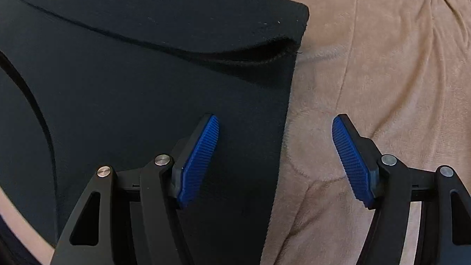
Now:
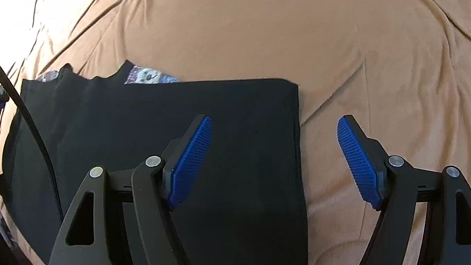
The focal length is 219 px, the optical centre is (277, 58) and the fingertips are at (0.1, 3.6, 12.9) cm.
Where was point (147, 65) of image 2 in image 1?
out of view
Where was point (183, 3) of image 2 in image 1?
out of view
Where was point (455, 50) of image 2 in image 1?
[436, 4]
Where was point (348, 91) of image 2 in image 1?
out of view
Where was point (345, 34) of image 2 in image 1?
out of view
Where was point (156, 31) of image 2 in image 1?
out of view
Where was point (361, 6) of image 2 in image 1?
out of view
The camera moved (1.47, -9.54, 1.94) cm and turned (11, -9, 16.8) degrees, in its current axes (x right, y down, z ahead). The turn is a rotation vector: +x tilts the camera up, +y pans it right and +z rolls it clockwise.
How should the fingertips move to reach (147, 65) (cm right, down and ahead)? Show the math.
Same point in image 1: out of view, so can't triangulate
Depth ≈ 25.8 cm
Right of the camera ≈ -17.6 cm
Down from the camera ≈ 1.0 cm
Offset = (right, down, depth) - fingertips = (-17.6, 1.0, 25.8) - (0.1, 3.6, 12.9) = (-17.7, -2.6, 12.9) cm
If I closed now, would that point be between the fingertips? no
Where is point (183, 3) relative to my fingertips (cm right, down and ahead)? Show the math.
Same point in image 1: out of view, so can't triangulate
Depth ≈ 31.0 cm
Right of the camera ≈ -14.6 cm
Down from the camera ≈ -8.5 cm
Offset = (right, down, depth) - fingertips = (-14.6, -8.5, 31.0) - (0.1, 3.6, 12.9) = (-14.7, -12.1, 18.1) cm
If I closed now, would that point be between the fingertips? no
